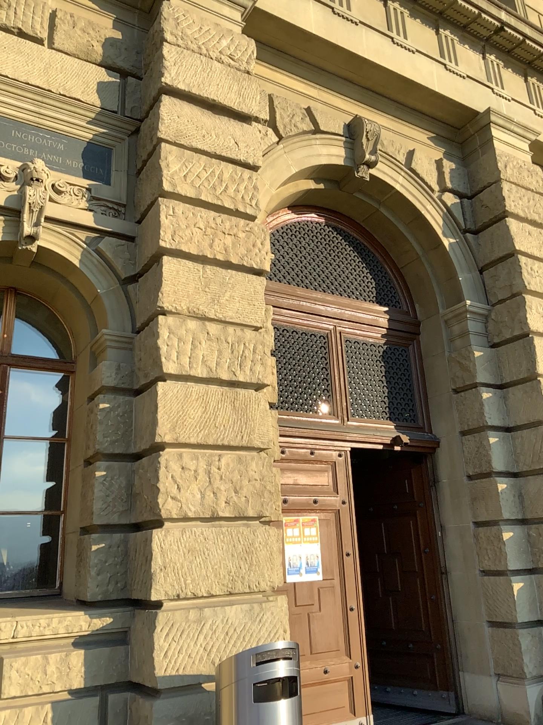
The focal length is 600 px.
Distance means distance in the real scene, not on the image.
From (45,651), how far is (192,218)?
10.8 feet

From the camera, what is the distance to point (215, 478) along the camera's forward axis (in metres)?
4.34

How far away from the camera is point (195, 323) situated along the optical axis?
4.62 metres

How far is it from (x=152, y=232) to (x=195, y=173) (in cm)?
66

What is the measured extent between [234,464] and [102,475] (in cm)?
99

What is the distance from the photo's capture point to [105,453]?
4559 millimetres

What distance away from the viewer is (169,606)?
152 inches

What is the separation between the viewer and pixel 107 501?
4367 mm

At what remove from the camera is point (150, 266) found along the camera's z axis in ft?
15.6

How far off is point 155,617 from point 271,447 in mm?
1437

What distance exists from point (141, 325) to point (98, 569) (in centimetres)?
178

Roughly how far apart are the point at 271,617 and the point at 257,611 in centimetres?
12

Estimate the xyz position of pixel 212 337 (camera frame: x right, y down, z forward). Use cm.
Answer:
(-45, -14, 467)

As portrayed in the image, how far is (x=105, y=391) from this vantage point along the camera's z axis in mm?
4793

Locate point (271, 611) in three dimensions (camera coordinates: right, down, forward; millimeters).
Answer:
(8, 1812, 4254)

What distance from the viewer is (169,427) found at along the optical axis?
428cm

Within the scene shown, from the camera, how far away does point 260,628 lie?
418 centimetres

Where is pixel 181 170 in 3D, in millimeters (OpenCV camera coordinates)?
(-732, -1514, 4941)
